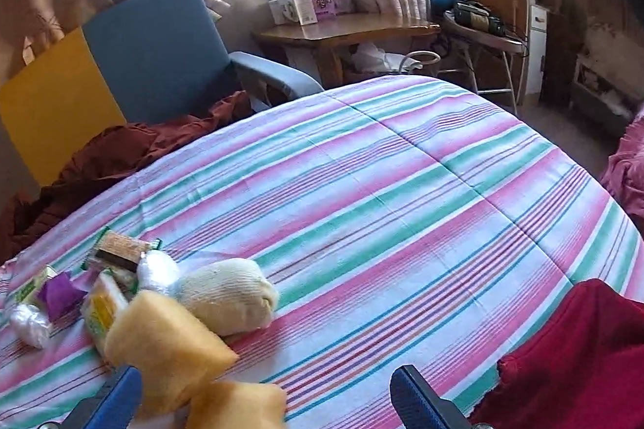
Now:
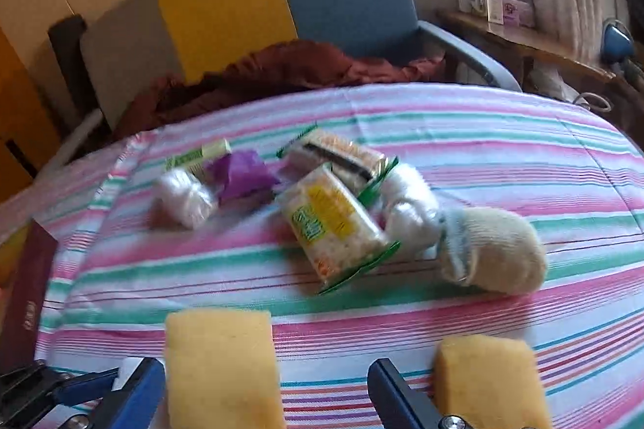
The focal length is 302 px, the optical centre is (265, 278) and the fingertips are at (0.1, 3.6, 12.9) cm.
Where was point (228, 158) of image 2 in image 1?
[46, 286]
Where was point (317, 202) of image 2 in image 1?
[97, 308]
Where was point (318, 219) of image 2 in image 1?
[99, 322]
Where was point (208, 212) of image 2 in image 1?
[47, 333]
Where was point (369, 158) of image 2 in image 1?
[136, 250]
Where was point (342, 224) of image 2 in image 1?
[110, 323]
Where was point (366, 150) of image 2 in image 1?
[136, 241]
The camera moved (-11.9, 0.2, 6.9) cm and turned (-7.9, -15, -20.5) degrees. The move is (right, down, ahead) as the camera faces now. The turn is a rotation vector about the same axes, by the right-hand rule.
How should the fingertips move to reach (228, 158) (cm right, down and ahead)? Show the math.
In image 1: (46, 286)
Lens distortion: too large to triangulate
Depth ~ 25.2 cm
Right of the camera ~ -3.3 cm
Down from the camera ~ -10.7 cm
From the fingertips = (right, down, depth) - fingertips = (-3.3, -10.7, 25.2) - (0.1, 3.6, 12.9) = (-3.4, -14.3, 12.3) cm
Between the fingers? no
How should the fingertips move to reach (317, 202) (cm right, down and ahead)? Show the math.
In image 1: (97, 308)
Lens distortion: too large to triangulate
Depth ~ 21.1 cm
Right of the camera ~ 3.8 cm
Down from the camera ~ -5.5 cm
From the fingertips = (right, down, depth) - fingertips = (3.8, -5.5, 21.1) - (0.1, 3.6, 12.9) = (3.7, -9.1, 8.2) cm
Between the fingers? no
